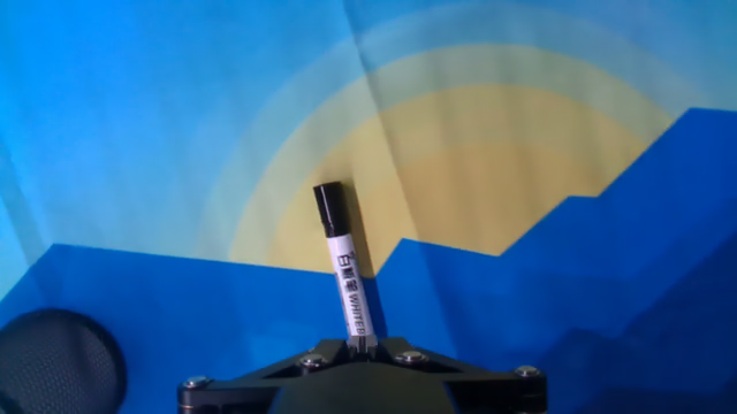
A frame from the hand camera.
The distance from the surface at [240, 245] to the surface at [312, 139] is 77 mm.
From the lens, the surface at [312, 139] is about 307 mm away.
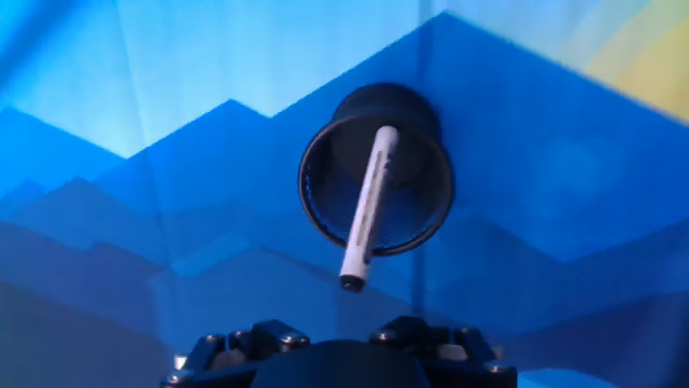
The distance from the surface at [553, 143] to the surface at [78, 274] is 394 mm.
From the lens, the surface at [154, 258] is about 399 mm away.
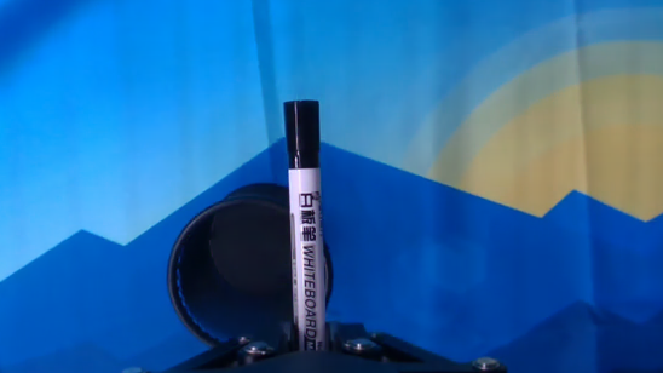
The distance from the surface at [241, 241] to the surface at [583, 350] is 257 mm.
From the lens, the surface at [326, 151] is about 372 mm away.
